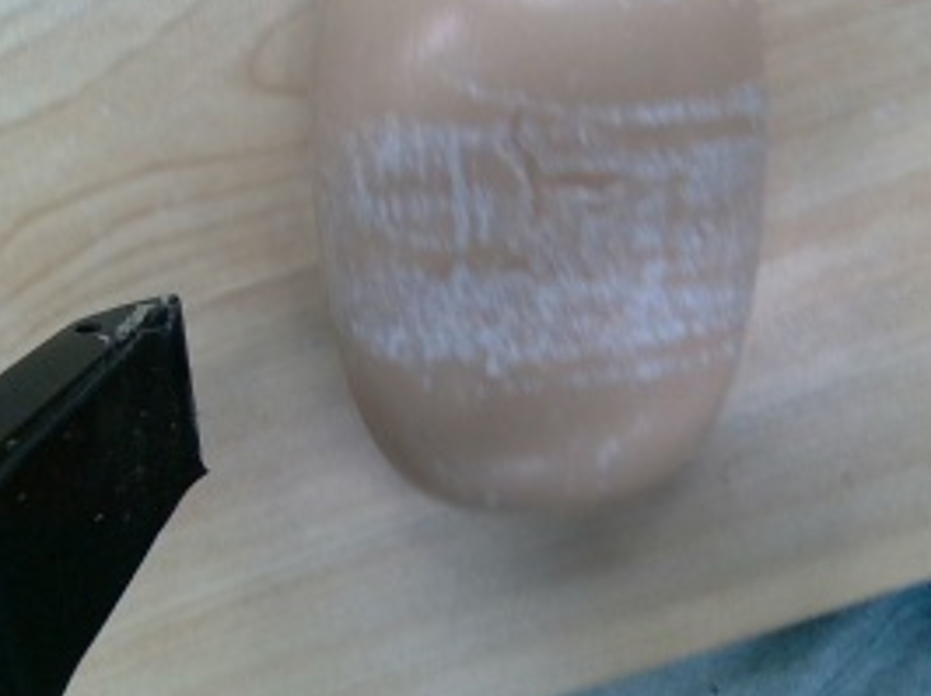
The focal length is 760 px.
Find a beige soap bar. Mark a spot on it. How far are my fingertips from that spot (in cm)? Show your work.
Where the fingertips would meet: at (559, 354), depth: about 11.2 cm
Beige soap bar: at (537, 190), depth: about 8.8 cm
Ahead = object depth - fingertip depth = 8.8 - 11.2 = -2.4 cm
Right of the fingertips: about -0.5 cm
Down from the fingertips: about -2.1 cm
Distance = sqrt(ahead^2 + right^2 + down^2) = sqrt((-2.4)^2 + (-0.5)^2 + (-2.1)^2) = 3.2 cm
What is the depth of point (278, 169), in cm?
11.2
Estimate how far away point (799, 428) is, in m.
0.132
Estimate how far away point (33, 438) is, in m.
0.063
